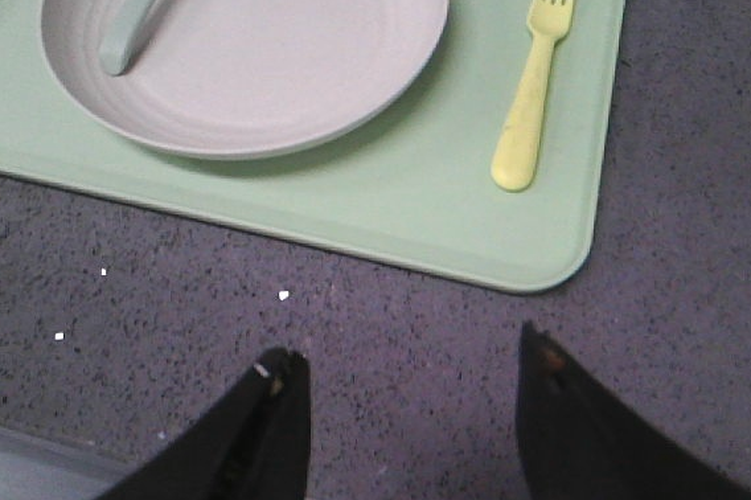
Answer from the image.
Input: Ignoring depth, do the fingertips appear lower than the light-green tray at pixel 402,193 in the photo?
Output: Yes
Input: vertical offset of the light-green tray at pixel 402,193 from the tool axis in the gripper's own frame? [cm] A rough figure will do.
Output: 4 cm down
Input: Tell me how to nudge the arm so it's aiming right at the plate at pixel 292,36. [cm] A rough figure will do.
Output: 7 cm left, then 3 cm up
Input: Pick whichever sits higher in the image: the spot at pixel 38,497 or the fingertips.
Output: The fingertips
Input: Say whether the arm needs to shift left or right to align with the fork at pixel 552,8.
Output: Right
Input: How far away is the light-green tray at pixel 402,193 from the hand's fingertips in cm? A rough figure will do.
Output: 22 cm
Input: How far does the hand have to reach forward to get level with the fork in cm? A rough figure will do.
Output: 31 cm
